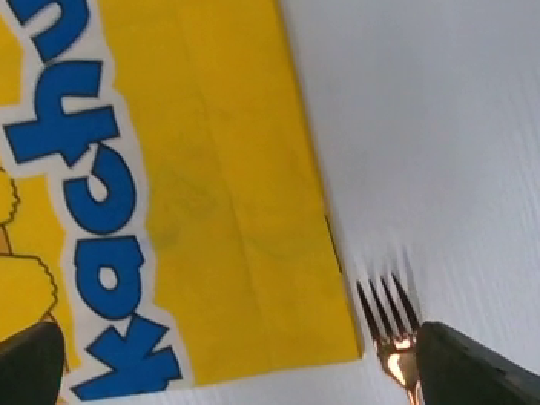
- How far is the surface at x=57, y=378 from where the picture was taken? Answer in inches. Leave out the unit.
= 5.5
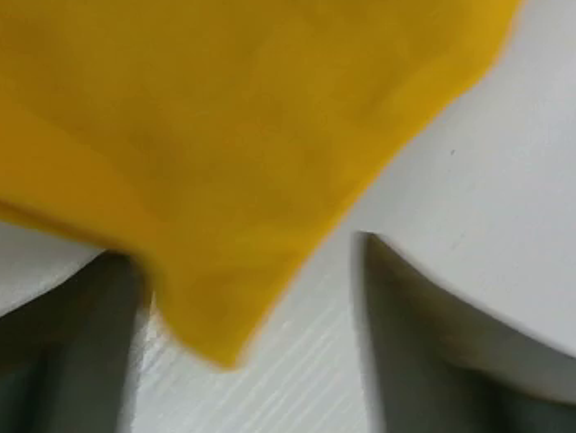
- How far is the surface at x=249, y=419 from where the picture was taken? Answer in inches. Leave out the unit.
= 7.1
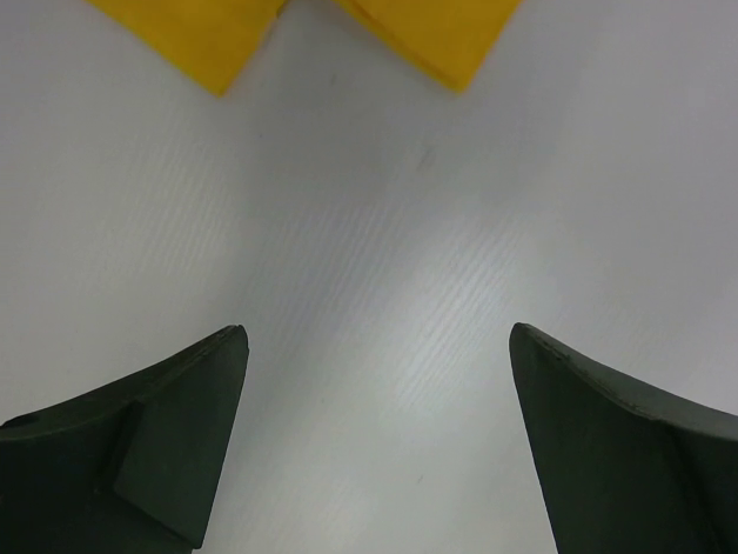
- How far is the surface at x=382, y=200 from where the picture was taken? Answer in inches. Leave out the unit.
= 8.8
